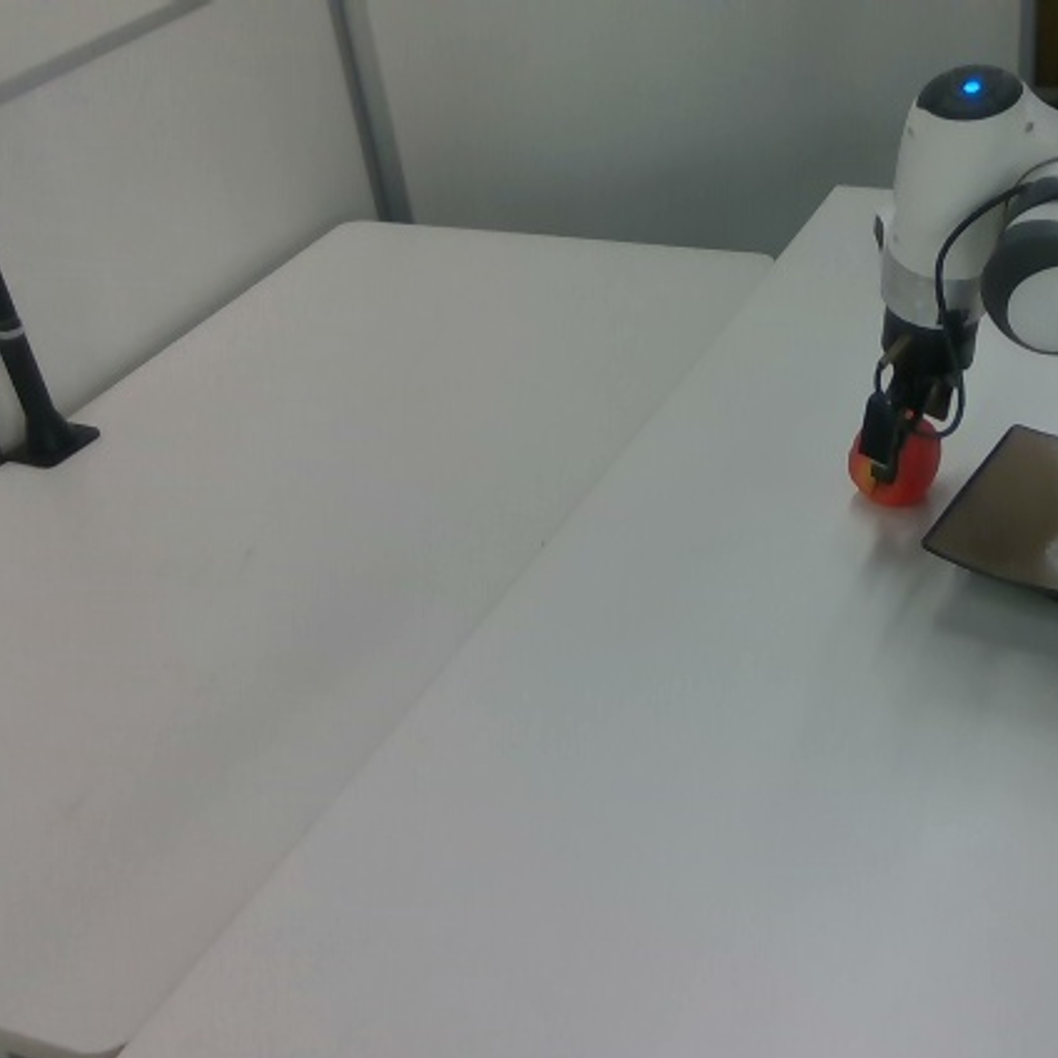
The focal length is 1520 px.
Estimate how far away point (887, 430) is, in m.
1.208
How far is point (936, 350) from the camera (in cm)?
117.5
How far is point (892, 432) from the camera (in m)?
1.208
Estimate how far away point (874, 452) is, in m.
1.230
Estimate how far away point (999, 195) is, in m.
1.065
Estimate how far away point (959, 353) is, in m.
1.186
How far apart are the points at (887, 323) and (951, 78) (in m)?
0.204
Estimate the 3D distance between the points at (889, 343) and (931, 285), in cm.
8.6
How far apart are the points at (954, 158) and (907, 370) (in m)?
0.202
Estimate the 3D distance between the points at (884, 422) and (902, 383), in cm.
3.6
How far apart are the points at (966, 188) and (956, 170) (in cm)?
1.5
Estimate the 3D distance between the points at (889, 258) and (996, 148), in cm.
13.2
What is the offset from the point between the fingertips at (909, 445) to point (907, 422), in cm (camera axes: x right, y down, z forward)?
-1.0, -1.1, -7.6
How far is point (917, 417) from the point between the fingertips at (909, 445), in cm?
8.1
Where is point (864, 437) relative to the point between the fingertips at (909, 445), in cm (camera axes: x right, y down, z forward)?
-4.5, 0.3, -8.5
